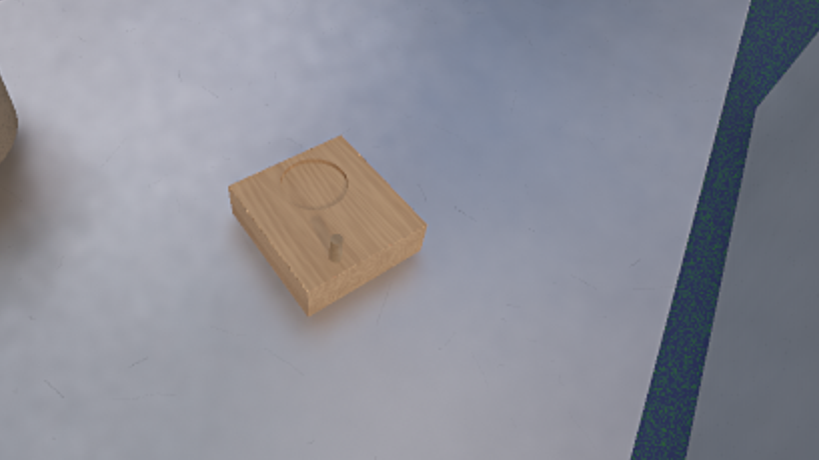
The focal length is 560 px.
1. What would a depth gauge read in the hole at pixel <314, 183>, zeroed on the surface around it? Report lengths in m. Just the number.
0.004
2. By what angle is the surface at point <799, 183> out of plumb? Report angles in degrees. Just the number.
0
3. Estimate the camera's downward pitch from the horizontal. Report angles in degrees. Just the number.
52
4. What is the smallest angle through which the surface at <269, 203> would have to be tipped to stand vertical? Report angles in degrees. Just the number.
89
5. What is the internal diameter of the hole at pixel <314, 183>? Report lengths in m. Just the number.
0.044
